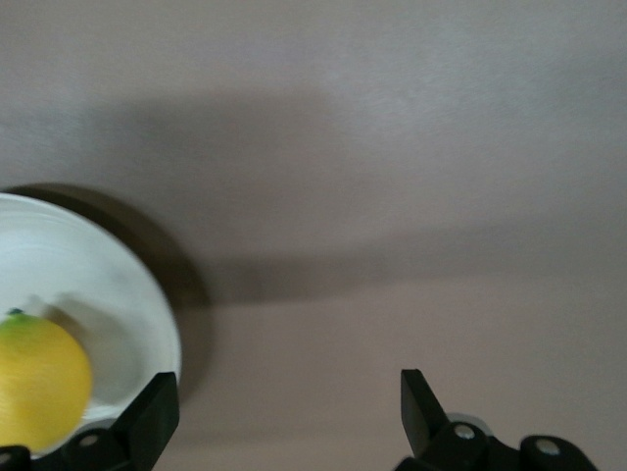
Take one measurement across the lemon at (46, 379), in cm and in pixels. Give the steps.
Actual span: about 7.4 cm
Opposite edges: (46, 319), (46, 447)
Apparent span = 447 - 319 = 128 px
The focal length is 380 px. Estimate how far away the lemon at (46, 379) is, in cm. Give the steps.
Distance from the camera = focal length * actual span / apparent span = 380 * 7.4 / 128 = 22.0 cm
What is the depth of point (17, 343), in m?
0.22
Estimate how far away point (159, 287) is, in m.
0.26
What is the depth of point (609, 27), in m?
0.21
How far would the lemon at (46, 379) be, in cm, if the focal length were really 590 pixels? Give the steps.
Distance from the camera = focal length * actual span / apparent span = 590 * 7.4 / 128 = 34.1 cm
